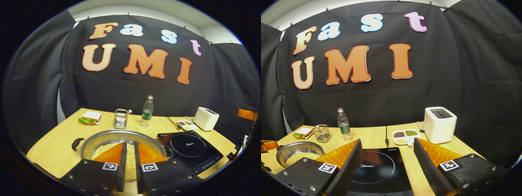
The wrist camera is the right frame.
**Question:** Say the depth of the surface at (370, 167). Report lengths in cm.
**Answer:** Maybe 30.2 cm.

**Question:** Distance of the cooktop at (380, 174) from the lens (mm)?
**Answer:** I'd say 265 mm.

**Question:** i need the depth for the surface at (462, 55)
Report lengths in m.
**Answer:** It's 0.758 m away.

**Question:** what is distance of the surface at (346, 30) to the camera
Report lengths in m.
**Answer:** 0.678 m, roughly.

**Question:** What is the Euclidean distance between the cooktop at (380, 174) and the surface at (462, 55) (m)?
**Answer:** Roughly 1.105 m in a straight line.

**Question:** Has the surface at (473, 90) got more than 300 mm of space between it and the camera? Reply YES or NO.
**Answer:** YES

